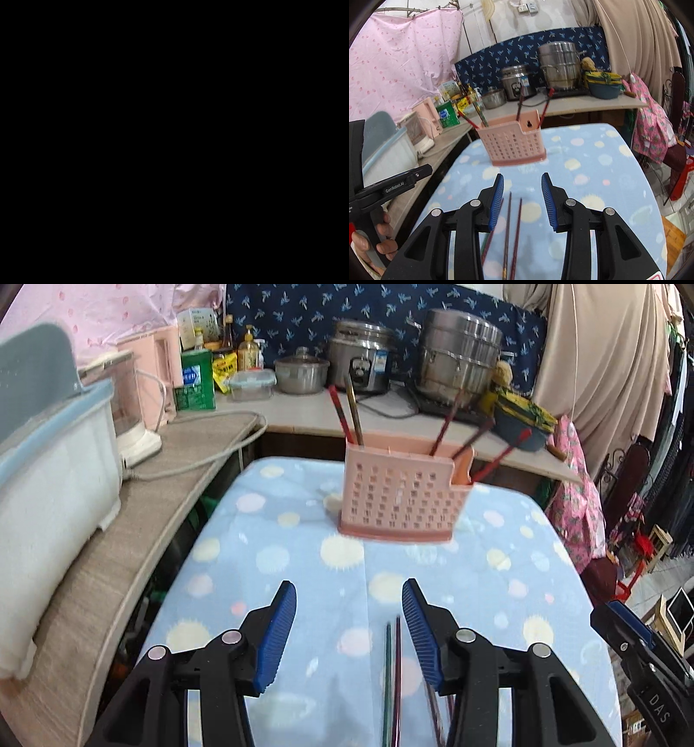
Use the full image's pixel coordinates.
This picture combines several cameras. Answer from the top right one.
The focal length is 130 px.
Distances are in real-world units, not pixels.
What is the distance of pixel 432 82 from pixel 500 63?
2.053 feet

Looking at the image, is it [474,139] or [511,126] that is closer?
[511,126]

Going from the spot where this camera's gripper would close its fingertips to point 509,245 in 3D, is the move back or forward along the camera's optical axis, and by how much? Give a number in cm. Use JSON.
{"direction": "forward", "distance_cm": 8.6}

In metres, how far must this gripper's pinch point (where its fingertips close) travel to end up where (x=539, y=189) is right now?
0.212

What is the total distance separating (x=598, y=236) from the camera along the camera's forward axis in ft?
0.188

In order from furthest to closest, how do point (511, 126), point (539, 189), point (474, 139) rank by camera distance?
point (474, 139) > point (511, 126) > point (539, 189)

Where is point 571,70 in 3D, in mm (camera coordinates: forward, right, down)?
(682, 298, -451)

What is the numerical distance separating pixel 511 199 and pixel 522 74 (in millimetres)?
813

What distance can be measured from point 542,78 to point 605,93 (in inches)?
24.62

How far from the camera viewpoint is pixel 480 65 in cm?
105.9

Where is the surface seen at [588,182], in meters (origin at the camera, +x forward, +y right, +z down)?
(0.292, 0.164, 0.094)

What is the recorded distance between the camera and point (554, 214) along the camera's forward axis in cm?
7.2

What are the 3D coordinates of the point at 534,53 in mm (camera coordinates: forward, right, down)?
(936, 99, -774)

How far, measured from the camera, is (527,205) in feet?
0.953

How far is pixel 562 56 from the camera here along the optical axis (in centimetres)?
63.2

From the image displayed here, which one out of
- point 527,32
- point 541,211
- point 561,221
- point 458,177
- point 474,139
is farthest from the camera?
point 527,32

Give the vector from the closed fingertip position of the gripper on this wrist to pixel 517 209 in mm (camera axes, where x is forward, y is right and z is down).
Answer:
(159, -13, 117)

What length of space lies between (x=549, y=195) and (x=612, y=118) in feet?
2.756

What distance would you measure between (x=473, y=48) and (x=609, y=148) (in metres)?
1.425

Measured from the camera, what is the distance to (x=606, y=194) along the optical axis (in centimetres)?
24.8

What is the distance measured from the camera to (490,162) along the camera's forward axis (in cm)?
47.4

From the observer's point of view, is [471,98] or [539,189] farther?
[471,98]

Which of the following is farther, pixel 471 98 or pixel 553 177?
pixel 471 98

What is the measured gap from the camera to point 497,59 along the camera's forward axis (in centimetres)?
100.3

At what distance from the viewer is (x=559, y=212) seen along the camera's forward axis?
0.071 metres

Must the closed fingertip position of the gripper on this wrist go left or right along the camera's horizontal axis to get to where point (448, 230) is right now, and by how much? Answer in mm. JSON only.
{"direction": "left", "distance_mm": 47}

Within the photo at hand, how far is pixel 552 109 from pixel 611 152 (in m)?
0.392
